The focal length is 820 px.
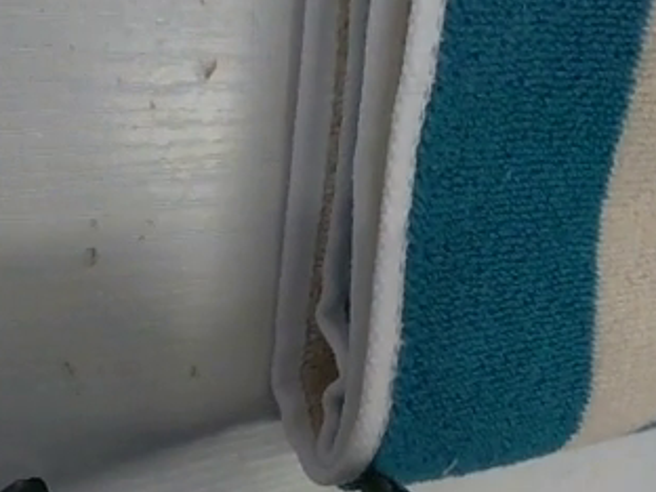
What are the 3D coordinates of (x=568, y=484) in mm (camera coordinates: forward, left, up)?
(224, -66, -65)

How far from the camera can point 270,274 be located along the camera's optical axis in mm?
152

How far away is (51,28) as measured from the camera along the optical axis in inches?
4.66

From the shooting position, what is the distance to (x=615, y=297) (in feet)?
0.52

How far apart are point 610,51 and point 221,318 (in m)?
0.08

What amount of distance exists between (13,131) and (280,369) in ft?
0.22

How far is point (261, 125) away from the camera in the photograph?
0.14 meters

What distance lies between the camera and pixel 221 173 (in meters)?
0.14

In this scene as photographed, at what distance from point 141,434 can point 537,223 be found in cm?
8.1

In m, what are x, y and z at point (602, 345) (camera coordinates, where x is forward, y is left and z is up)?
(0.160, -0.052, -0.019)

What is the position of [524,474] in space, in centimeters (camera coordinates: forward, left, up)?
(21.3, -5.1, -5.9)

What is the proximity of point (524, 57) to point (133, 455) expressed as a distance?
0.10m

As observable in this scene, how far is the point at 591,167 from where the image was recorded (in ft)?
0.49

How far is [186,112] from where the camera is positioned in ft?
0.44

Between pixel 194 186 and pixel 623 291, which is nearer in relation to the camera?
pixel 194 186

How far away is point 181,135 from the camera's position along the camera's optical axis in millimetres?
134

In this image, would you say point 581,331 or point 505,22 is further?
point 581,331

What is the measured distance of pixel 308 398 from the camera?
0.16 m

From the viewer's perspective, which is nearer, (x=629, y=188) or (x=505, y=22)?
(x=505, y=22)

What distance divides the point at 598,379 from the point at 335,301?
0.180 feet
